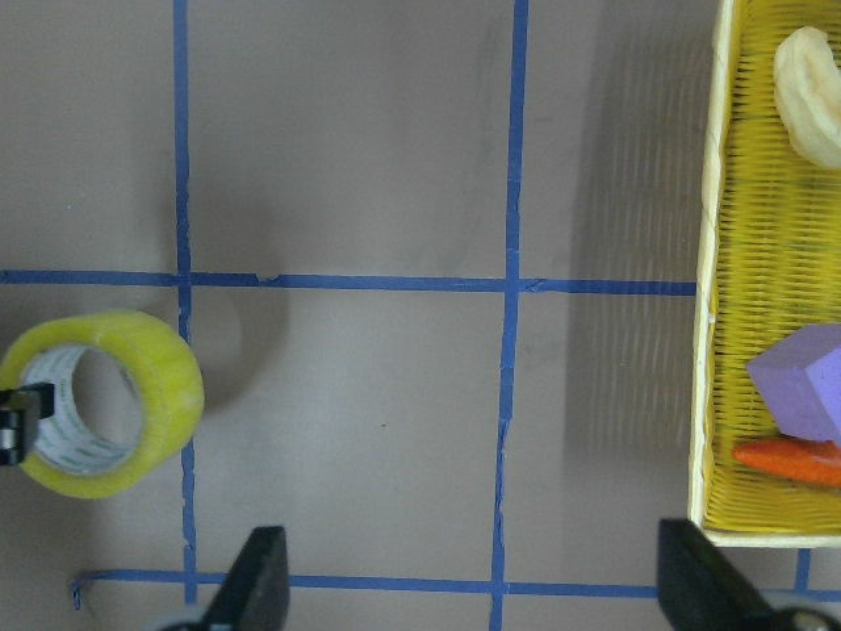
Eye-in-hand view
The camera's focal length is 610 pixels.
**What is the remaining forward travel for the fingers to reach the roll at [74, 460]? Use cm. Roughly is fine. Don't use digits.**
Twenty centimetres

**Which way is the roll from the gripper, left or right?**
Left

